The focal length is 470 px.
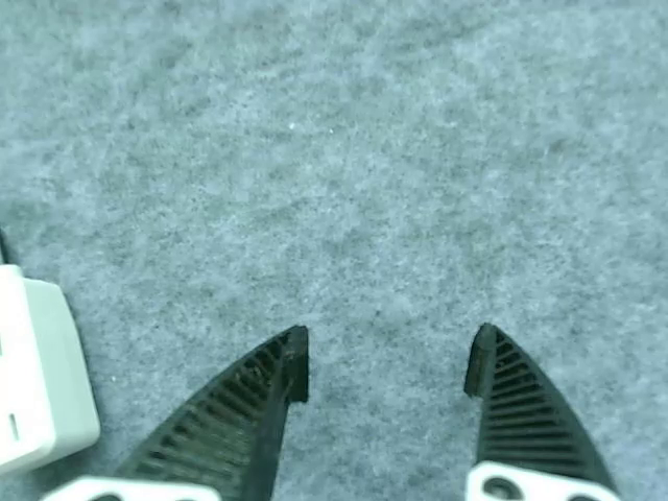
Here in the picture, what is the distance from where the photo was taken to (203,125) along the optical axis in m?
0.146

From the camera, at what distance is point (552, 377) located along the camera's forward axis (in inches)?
5.11

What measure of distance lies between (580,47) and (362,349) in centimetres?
11.0

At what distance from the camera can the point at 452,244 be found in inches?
5.36

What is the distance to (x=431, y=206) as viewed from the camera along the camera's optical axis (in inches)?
5.43

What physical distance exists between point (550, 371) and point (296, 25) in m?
0.128

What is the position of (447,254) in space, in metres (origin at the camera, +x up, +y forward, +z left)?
(-0.001, 0.136, -0.029)

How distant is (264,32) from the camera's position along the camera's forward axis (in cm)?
14.9

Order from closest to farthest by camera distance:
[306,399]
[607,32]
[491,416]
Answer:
1. [491,416]
2. [306,399]
3. [607,32]

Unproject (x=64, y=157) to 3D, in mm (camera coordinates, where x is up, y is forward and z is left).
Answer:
(30, 149, 89)

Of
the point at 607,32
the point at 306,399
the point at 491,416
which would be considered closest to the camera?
the point at 491,416

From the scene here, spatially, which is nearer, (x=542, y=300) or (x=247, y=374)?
(x=247, y=374)

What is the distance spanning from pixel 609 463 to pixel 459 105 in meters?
0.108

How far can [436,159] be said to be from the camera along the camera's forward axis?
140 mm

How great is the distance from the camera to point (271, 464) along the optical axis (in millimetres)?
97

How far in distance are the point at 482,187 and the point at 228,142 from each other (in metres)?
0.078

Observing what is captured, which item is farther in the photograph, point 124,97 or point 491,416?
point 124,97

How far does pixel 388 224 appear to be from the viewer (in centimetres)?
13.8

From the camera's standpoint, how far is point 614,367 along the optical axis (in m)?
0.129

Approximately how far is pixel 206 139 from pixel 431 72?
7.2 centimetres

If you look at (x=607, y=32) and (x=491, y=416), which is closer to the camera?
(x=491, y=416)

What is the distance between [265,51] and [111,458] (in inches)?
5.13

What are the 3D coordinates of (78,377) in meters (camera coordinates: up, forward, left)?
(-0.036, 0.133, 0.076)
